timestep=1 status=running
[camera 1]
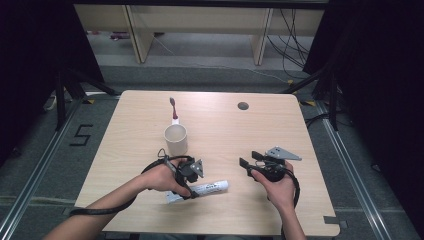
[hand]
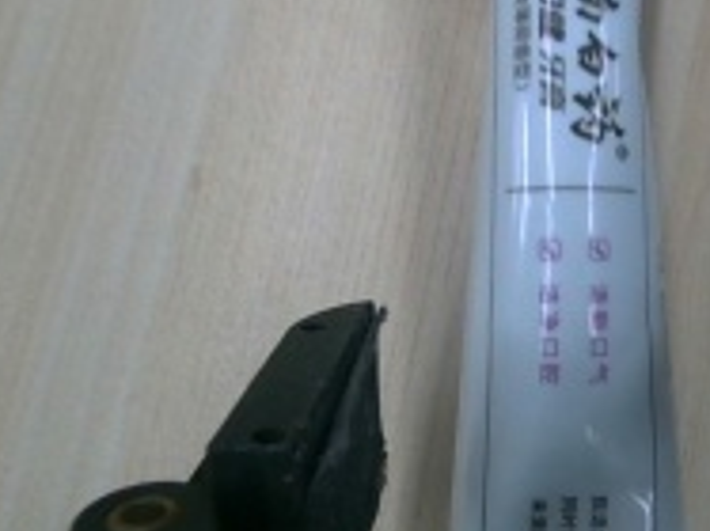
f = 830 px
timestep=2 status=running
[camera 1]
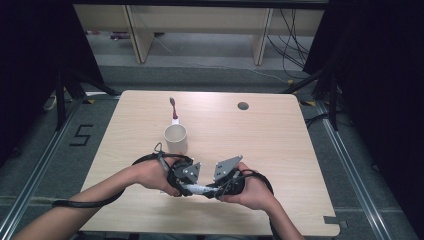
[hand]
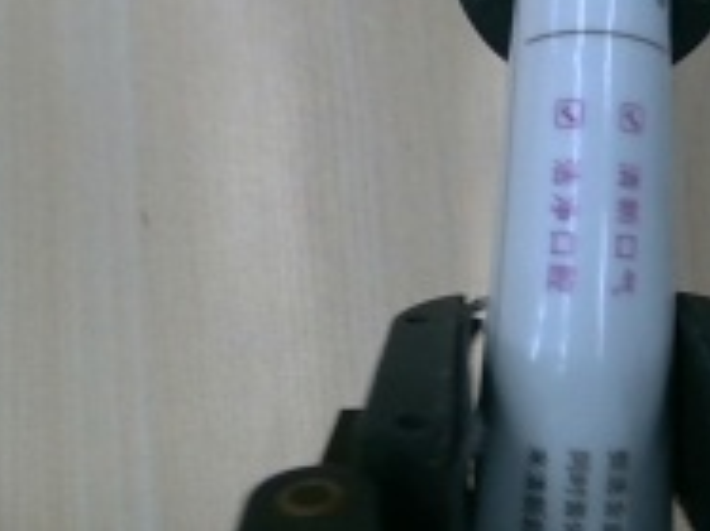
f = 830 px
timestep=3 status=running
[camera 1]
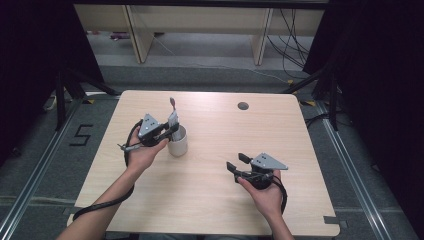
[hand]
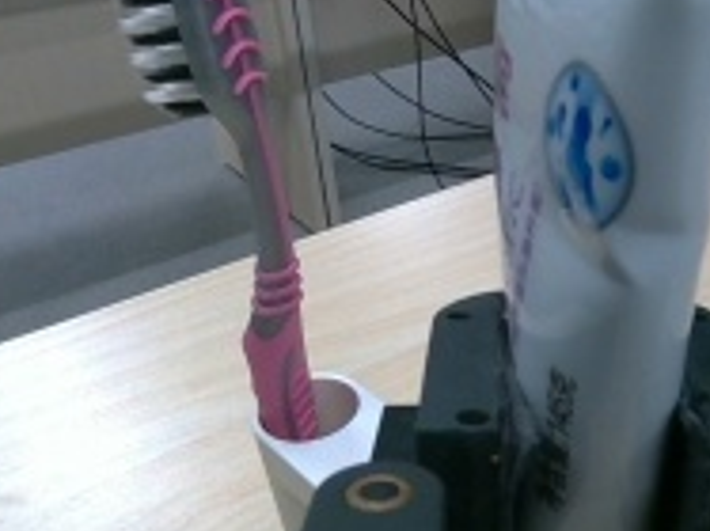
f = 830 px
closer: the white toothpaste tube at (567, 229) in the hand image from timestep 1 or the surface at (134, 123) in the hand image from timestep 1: The white toothpaste tube at (567, 229) in the hand image from timestep 1.
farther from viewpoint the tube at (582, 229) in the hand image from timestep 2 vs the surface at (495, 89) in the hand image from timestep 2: The surface at (495, 89) in the hand image from timestep 2.
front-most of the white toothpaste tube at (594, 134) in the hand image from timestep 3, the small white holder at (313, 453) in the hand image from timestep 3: The white toothpaste tube.
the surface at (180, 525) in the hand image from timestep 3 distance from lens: 10.8 inches.
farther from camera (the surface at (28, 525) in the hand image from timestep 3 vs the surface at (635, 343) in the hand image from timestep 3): The surface at (28, 525) in the hand image from timestep 3.
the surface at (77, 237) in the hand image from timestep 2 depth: 7.5 inches.
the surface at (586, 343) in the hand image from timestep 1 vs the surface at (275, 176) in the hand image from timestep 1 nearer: The surface at (586, 343) in the hand image from timestep 1.
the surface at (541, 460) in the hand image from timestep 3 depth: 3.1 inches.
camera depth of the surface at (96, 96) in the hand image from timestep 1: 6.0 inches.
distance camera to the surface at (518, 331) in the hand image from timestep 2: 3.2 inches.
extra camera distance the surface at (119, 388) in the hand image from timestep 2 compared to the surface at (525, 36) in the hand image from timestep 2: 3.8 inches.
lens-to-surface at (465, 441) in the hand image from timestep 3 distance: 2.9 inches.
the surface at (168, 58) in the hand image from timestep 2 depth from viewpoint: 7.4 inches.
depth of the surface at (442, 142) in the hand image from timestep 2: 6.8 inches.
